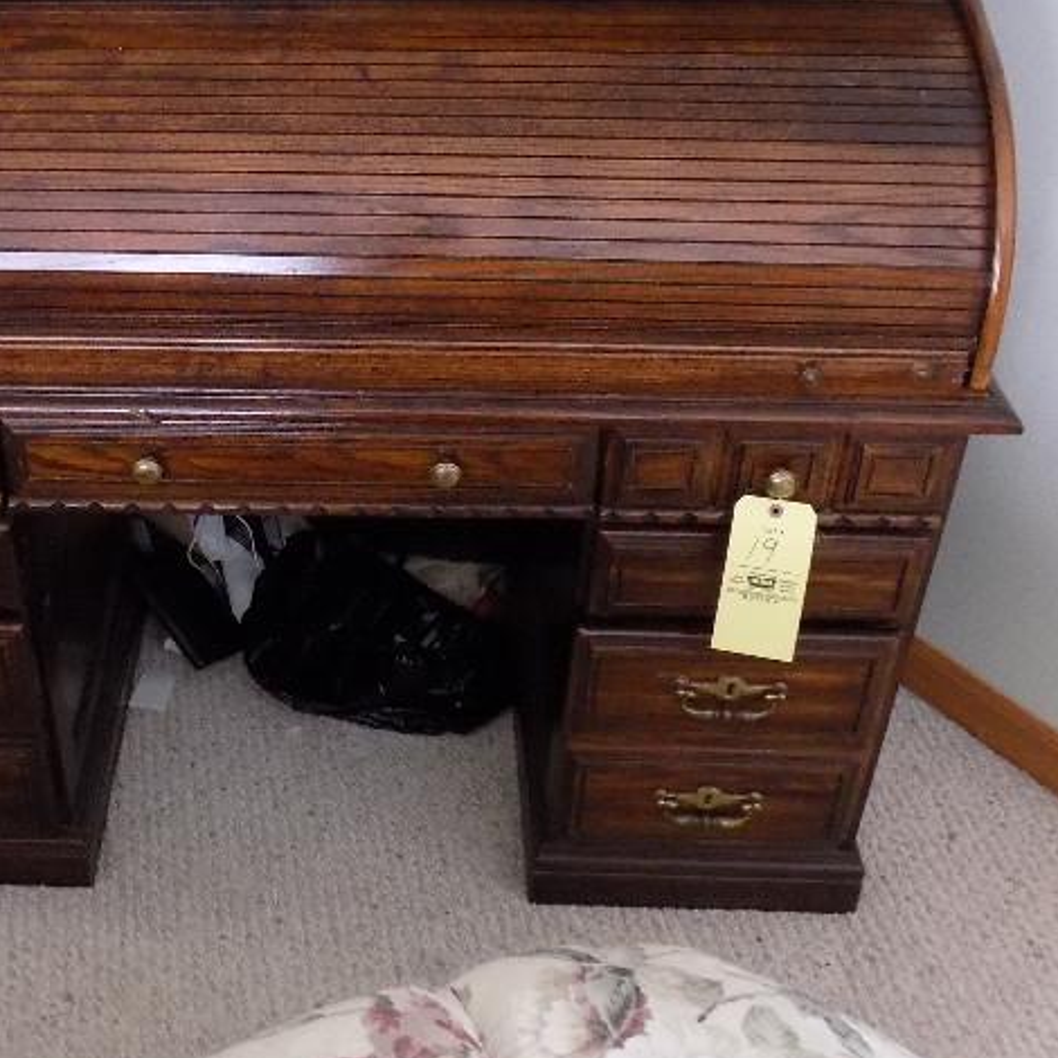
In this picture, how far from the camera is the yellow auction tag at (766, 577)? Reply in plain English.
Along the camera's viewing axis, the yellow auction tag at (766, 577) is 1.75 m out.
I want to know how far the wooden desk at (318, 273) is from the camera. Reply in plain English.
The wooden desk at (318, 273) is at a depth of 1.65 m.
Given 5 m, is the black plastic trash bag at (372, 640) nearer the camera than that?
yes
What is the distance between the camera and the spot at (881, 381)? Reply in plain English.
The camera sees the spot at (881, 381) at a depth of 1.67 m.
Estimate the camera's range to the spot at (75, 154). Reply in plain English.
The spot at (75, 154) sits 1.66 m from the camera.
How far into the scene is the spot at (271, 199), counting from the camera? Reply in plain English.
Measured from the camera, the spot at (271, 199) is 1.65 m away.
